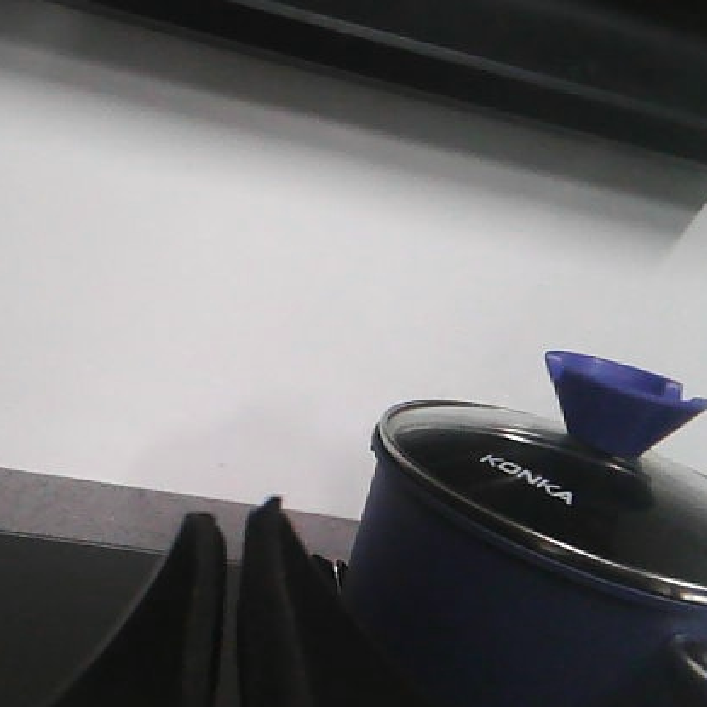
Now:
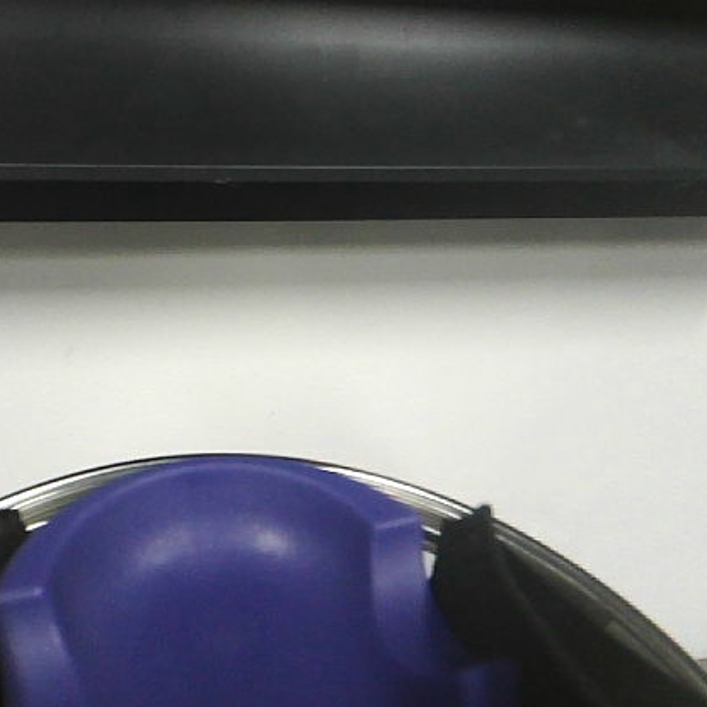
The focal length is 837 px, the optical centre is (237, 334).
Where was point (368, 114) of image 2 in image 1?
[443, 24]
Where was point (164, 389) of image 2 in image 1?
[248, 212]
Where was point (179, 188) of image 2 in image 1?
[308, 30]
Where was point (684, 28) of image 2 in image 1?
[676, 28]
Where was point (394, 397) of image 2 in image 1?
[415, 266]
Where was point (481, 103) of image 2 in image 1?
[523, 38]
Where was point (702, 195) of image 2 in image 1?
[669, 136]
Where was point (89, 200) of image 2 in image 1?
[246, 23]
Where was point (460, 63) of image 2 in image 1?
[514, 9]
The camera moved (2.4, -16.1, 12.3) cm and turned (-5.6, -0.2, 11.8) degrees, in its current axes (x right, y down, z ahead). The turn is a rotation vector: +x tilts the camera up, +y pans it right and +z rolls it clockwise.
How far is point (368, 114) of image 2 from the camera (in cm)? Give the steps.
In image 1: (443, 24)
Lens distortion: small
Without the rotation = (443, 24) rotated by (5.6, 0.2, -11.8) degrees = (376, -111)
Shift in y = -111 − 114 = -225 px
Pixels from centre = -111 − 334 = -445 px
Depth = (focal length × move down − pixels from centre × move ahead) ÷ shift = (837 × (-16.1) − (-445) × 12.3) ÷ (-225) = (-13475.7 − (-5473.5)) ÷ (-225) = -8002.2 ÷ (-225) = 35.6 cm
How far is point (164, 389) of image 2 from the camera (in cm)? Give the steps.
In image 1: (248, 212)
Lens distortion: small
Without the rotation = (248, 212) rotated by (5.6, 0.2, -11.8) degrees = (217, 128)
Shift in y = 128 − 389 = -261 px
Pixels from centre = 128 − 334 = -206 px
Depth = (focal length × move down − pixels from centre × move ahead) ÷ shift = (837 × (-16.1) − (-206) × 12.3) ÷ (-261) = (-13475.7 − (-2533.8)) ÷ (-261) = -10941.9 ÷ (-261) = 41.9 cm
